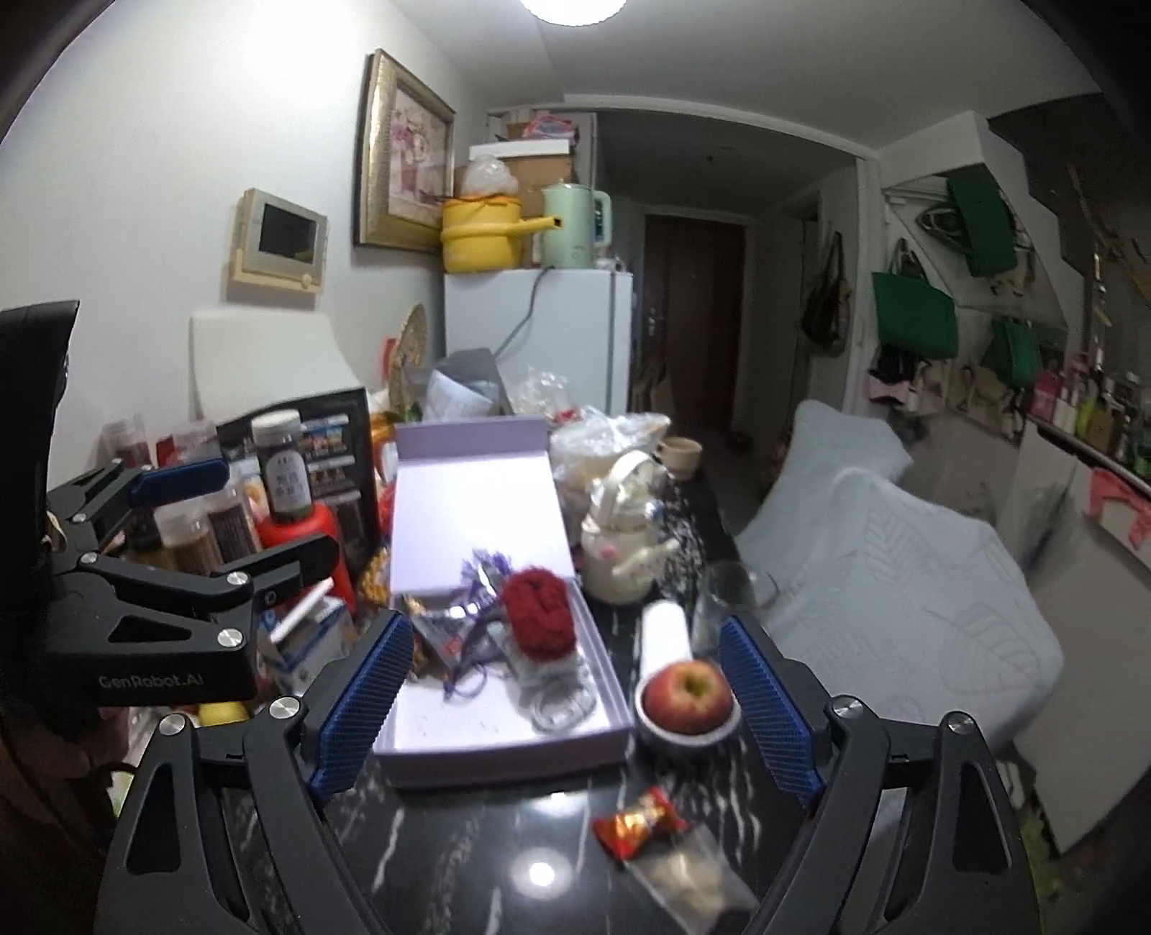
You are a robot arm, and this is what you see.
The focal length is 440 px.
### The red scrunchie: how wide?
It measures about 6.1 cm.

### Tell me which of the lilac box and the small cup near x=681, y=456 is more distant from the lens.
My answer is the small cup.

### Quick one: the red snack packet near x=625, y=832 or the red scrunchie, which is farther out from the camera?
The red scrunchie is further.

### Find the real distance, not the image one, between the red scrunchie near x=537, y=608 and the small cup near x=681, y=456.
Best guess: 59.6 cm.

